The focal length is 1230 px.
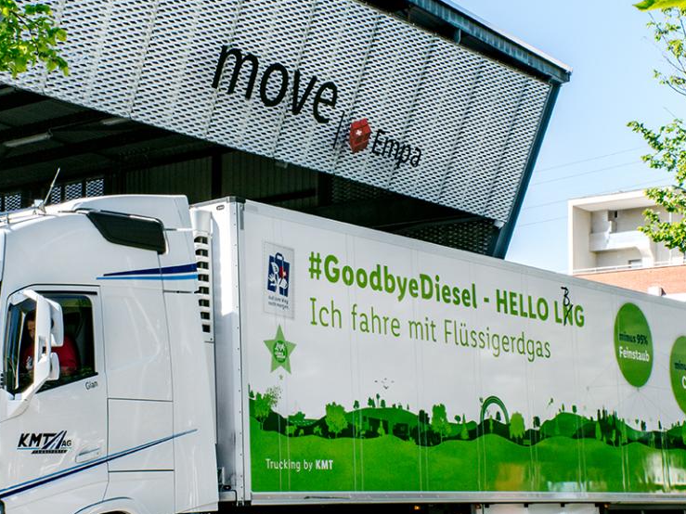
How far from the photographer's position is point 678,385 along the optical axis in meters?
18.7

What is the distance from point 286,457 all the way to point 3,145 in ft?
41.4

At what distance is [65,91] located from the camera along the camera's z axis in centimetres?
1577

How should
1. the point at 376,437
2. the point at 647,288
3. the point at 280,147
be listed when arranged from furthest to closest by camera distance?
1. the point at 647,288
2. the point at 280,147
3. the point at 376,437

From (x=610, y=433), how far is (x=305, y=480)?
20.6ft

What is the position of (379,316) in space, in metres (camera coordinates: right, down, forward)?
(0.39, 0.65, 13.41)

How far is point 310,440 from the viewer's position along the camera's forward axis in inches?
482

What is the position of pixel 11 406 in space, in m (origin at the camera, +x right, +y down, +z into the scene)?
(-2.63, 1.19, 9.70)

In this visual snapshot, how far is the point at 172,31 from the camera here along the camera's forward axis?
55.6 feet

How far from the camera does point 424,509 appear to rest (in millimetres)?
14014

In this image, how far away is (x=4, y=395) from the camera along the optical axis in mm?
9688

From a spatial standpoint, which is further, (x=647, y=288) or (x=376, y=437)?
(x=647, y=288)

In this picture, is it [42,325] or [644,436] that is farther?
[644,436]

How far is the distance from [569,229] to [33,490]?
235 ft

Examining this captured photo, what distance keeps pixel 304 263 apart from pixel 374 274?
1.18m

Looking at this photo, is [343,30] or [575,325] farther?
[343,30]

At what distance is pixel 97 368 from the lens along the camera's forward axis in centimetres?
1045

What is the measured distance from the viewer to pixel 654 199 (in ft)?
58.2

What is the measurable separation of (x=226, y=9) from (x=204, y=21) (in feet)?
1.47

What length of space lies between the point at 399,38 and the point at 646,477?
8.21 metres

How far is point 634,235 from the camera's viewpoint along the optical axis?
3083 inches

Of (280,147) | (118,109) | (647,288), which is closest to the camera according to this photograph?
(118,109)

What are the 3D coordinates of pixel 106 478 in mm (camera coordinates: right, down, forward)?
(-2003, 1873, 10352)
